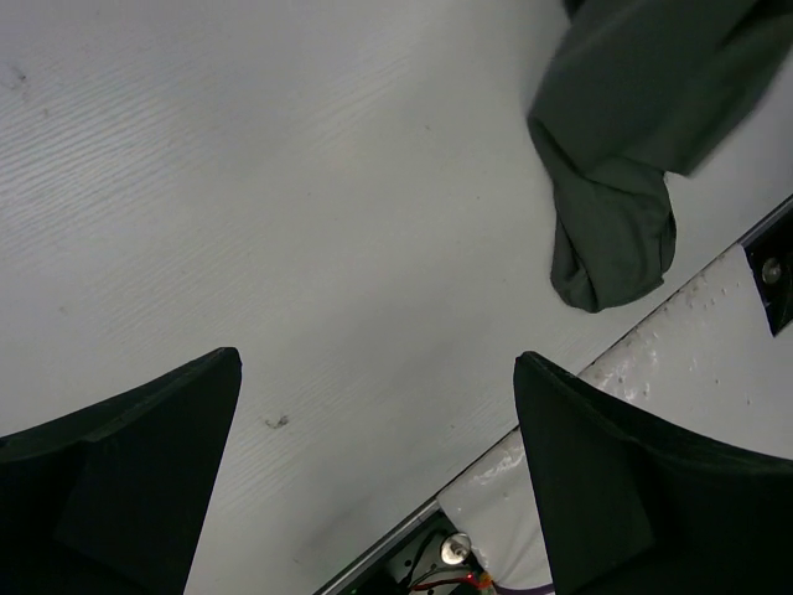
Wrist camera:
Input: From the wrist camera view, how far is the dark cloth at x=651, y=79 from the fingertips, in centimeters?
Output: The dark cloth at x=651, y=79 is 34.2 cm away.
